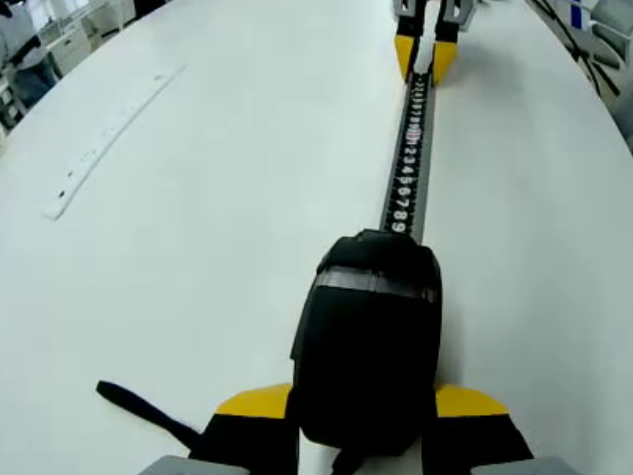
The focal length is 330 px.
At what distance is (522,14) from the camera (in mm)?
457

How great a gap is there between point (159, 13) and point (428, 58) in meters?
1.04

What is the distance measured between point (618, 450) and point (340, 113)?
0.35 metres

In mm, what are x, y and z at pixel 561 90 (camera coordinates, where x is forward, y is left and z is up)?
(291, -288, 182)

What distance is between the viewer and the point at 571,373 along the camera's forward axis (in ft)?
0.46

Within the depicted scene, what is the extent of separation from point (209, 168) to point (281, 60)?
0.694 ft

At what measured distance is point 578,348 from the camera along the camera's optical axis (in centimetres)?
14.7

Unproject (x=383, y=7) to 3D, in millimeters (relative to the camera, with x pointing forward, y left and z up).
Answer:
(505, -107, 433)

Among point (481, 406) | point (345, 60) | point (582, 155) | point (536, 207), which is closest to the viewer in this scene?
point (481, 406)

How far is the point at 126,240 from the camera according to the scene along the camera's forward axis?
0.25 m

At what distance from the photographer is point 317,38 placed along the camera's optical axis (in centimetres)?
43.0

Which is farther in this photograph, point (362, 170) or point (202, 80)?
point (202, 80)

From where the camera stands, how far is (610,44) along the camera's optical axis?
106.4 cm

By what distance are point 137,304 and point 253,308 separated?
95 mm

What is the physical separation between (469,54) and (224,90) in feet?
1.04

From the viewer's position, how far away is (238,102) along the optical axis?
1.135ft

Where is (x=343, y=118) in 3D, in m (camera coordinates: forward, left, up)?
(0.296, -0.023, 0.111)

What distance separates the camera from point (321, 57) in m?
0.39

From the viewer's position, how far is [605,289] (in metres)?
0.16

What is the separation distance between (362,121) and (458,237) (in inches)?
5.72

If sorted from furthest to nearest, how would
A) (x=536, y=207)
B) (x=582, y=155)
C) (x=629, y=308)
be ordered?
(x=582, y=155) → (x=536, y=207) → (x=629, y=308)

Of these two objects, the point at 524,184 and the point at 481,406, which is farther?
the point at 524,184

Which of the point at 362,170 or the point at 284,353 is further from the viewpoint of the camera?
the point at 362,170
